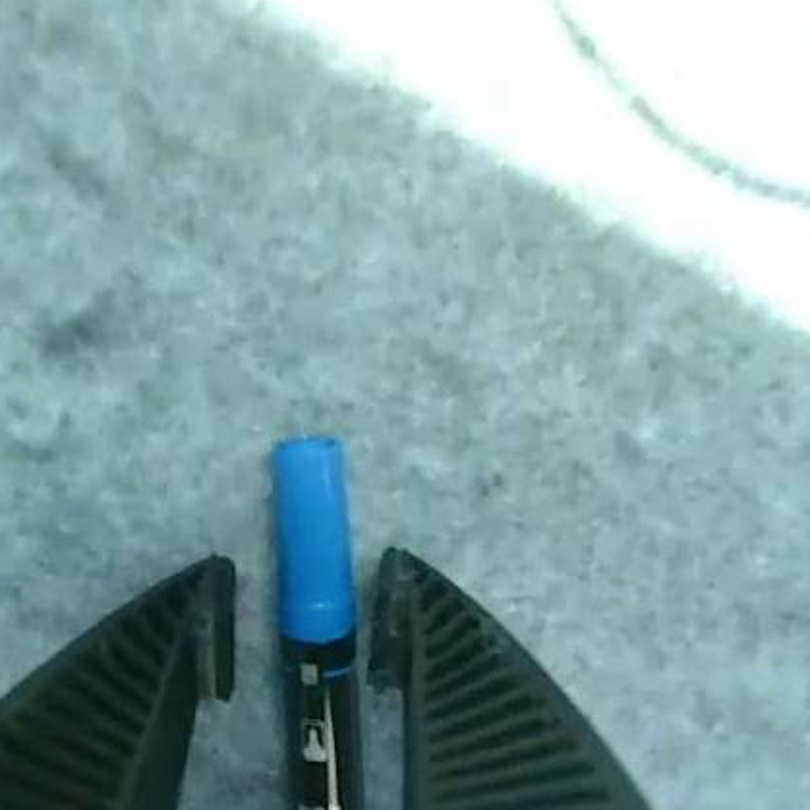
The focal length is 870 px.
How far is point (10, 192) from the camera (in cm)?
10.8
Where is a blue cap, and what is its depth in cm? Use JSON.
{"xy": [310, 540], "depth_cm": 11.2}
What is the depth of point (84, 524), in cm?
11.7
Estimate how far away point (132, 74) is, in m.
0.10
